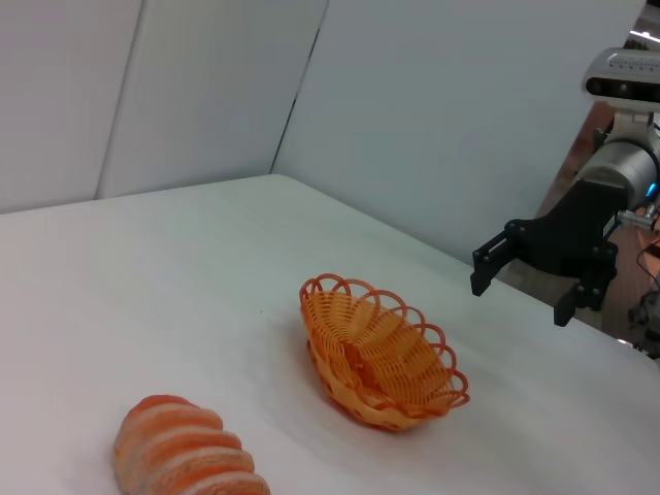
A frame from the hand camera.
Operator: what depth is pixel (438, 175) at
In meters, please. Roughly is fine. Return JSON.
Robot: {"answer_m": 0.88}
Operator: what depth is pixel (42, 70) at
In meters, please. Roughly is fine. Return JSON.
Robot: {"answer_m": 0.51}
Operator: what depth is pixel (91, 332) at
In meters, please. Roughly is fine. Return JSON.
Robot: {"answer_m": 0.42}
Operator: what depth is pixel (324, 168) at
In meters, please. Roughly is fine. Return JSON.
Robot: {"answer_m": 0.95}
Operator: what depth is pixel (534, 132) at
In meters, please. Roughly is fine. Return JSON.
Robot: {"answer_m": 0.82}
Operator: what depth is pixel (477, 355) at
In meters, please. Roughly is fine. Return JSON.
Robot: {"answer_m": 0.61}
